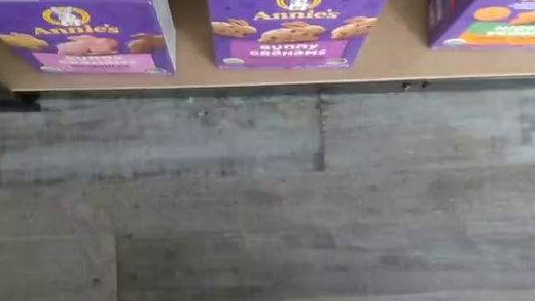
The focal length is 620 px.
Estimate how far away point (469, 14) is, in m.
0.546
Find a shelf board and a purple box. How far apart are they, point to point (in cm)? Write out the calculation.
Shelf board: pixel (396, 53), depth ≈ 64.2 cm
Purple box: pixel (277, 15), depth ≈ 49.8 cm
Offset across the image ≈ 13.2 cm
Depth offset = 64.2 - 49.8 = 14.4 cm
Straight-line distance = √(offset across the image² + depth offset²) = √(13.2² + 14.4²) = 19.5 cm
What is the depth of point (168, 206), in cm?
70.0
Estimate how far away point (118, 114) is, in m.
0.710
